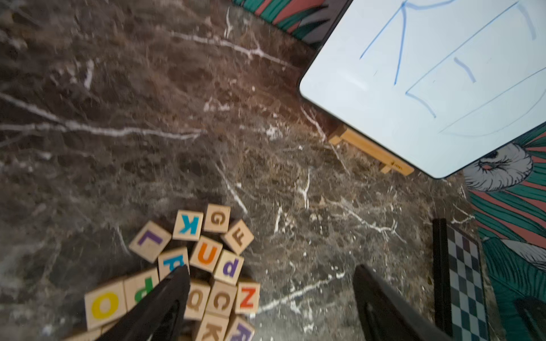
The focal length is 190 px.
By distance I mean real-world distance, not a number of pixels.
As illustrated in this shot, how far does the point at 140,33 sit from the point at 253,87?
0.189 metres

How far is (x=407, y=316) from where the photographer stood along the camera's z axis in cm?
6.2

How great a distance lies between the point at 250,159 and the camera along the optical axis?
0.316 m

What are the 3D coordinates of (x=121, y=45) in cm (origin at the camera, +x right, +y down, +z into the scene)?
(-21.2, -16.3, 27.7)

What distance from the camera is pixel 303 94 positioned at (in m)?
0.336

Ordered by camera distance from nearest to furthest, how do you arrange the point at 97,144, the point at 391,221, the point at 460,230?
the point at 97,144
the point at 391,221
the point at 460,230

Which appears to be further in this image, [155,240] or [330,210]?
[330,210]

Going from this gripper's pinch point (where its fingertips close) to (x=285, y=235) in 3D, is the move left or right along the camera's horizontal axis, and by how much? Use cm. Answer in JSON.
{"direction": "right", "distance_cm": 2.9}

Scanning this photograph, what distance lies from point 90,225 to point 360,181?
17.62 inches

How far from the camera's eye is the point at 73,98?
0.769 feet

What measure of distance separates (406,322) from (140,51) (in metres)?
0.386

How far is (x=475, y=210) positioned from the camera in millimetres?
641

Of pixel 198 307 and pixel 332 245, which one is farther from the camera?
pixel 332 245

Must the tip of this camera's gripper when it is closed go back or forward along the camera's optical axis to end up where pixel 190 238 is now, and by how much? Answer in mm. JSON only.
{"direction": "forward", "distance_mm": 127}

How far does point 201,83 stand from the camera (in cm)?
31.4

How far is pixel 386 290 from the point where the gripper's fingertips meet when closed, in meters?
0.051

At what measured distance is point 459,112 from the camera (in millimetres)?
349

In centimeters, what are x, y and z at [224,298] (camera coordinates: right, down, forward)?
(-5.0, 14.4, 22.2)

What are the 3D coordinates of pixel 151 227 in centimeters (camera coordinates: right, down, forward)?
(-12.6, 6.3, 20.8)

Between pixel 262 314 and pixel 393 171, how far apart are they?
16.60 inches

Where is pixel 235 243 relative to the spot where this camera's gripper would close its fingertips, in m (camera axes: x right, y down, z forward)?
(-0.042, 0.042, 0.147)

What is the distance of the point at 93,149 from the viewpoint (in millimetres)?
229

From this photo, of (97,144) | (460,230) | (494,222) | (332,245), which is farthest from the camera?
(494,222)

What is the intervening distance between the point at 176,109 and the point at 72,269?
0.685ft

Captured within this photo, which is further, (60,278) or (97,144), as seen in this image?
(97,144)

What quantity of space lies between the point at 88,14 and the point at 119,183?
0.236m

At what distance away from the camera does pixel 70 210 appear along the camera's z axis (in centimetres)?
20.6
